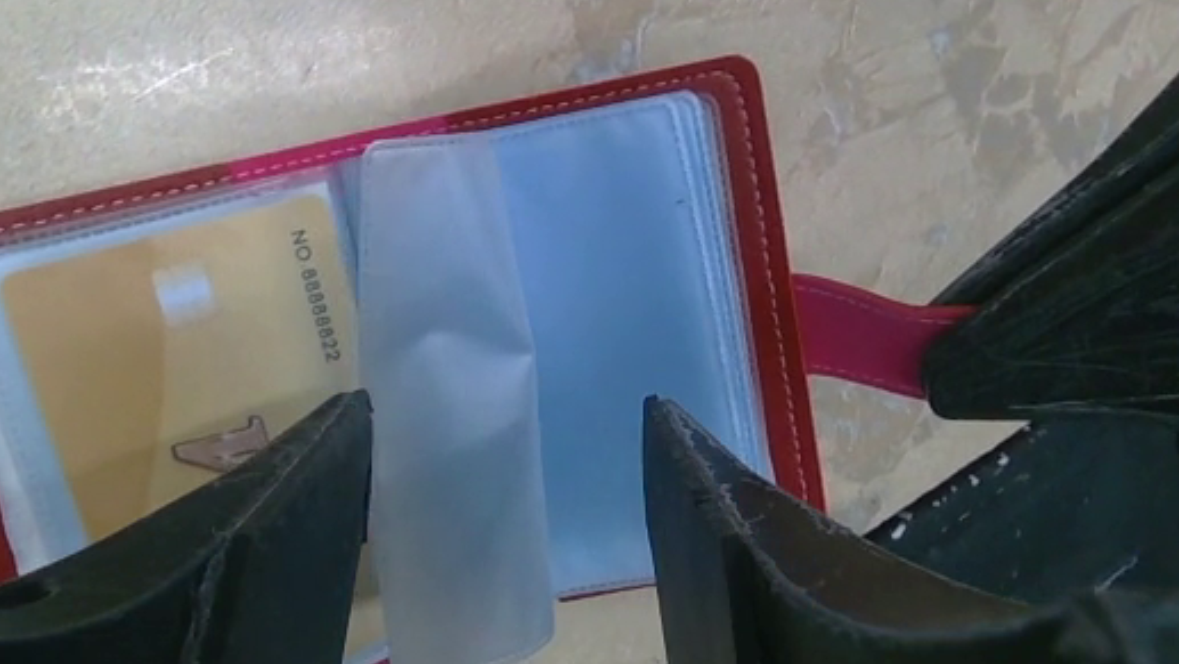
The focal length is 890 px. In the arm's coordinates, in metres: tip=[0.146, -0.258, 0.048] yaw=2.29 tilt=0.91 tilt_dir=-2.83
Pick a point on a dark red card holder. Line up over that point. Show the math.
Dark red card holder: at (746, 208)
Where the gripper would land: (483, 408)
Gap right in the image ≈ 0.045 m
Gap up in the image ≈ 0.035 m
Image right, in the arm's axes = (cos(yaw), sin(yaw)) = (cos(2.29), sin(2.29)) = (-0.659, 0.752)
Image up, in the arm's axes = (-sin(yaw), cos(yaw)) = (-0.752, -0.659)
Move = gap right * image right + gap up * image up = 0.045 * (-0.659, 0.752) + 0.035 * (-0.752, -0.659) = (-0.056, 0.011) m
Goal = tip + move = (0.146, -0.258) + (-0.056, 0.011) = (0.090, -0.247) m
Length of the move = sqrt((-0.056)^2 + 0.011^2) = 0.057 m
Lined up before the move (within 0.02 m)? 0.057 >= 0.02, so no
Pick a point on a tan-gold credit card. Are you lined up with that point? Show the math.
Tan-gold credit card: at (174, 354)
Where the gripper would land: (483, 408)
Gap right in the image ≈ -0.047 m
Gap up in the image ≈ 0.010 m
Image right, in the arm's axes = (cos(yaw), sin(yaw)) = (cos(2.29), sin(2.29)) = (-0.659, 0.752)
Image up, in the arm's axes = (-sin(yaw), cos(yaw)) = (-0.752, -0.659)
Move = gap right * image right + gap up * image up = -0.047 * (-0.659, 0.752) + 0.010 * (-0.752, -0.659) = (0.023, -0.042) m
Goal = tip + move = (0.146, -0.258) + (0.023, -0.042) = (0.169, -0.300) m
Length of the move = sqrt(0.023^2 + (-0.042)^2) = 0.048 m
Lined up (within 0.02 m)? 0.048 >= 0.02, so no
